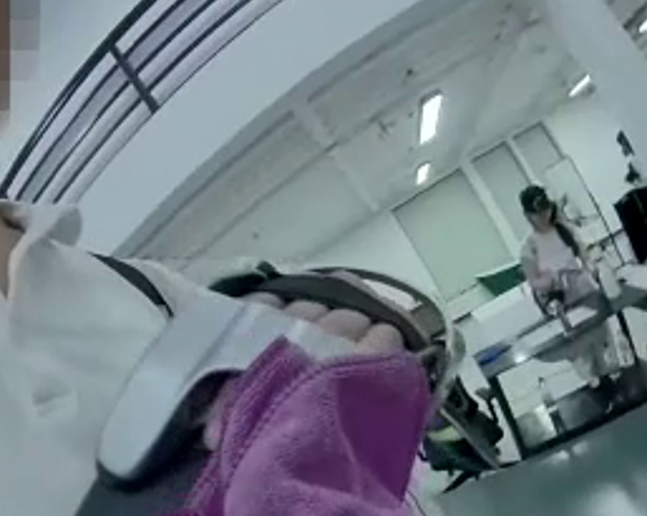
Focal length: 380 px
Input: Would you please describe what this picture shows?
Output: A tilted view of a bright indoor room shows a hand and a purple cloth close to the camera, with a person in a dark cap standing at a table in the background.
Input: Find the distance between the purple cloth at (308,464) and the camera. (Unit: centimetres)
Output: 9 cm
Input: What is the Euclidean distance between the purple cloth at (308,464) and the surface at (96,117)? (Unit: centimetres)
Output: 295 cm
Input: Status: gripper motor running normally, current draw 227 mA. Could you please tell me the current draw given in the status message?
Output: The current draw is 227 mA.
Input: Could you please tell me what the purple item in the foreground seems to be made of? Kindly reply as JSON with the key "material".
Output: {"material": "fabric"}
